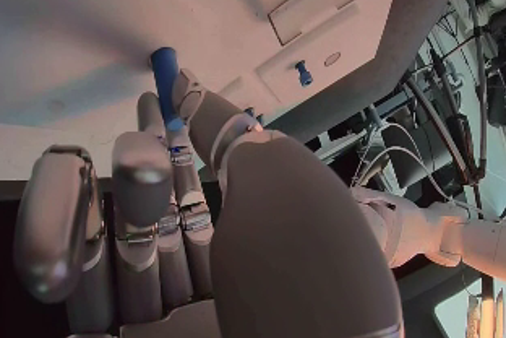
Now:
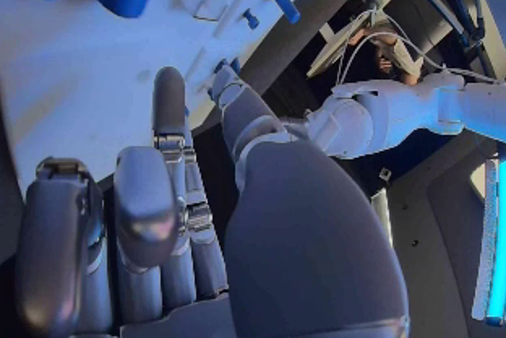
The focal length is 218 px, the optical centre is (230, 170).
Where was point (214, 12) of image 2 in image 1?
[286, 30]
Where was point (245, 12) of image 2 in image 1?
[299, 62]
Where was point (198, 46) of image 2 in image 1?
[237, 72]
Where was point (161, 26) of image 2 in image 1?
[217, 4]
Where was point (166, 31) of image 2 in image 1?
[217, 18]
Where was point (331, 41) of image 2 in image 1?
[326, 147]
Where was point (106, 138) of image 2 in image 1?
[79, 126]
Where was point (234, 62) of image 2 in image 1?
[257, 119]
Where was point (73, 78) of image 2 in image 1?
out of view
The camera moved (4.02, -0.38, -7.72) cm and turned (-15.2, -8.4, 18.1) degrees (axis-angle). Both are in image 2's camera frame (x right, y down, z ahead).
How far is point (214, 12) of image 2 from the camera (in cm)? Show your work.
In image 1: (286, 30)
Lens distortion: too large to triangulate
Depth ~ 18.3 cm
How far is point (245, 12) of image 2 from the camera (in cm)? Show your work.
In image 1: (299, 62)
Lens distortion: too large to triangulate
Depth ~ 24.5 cm
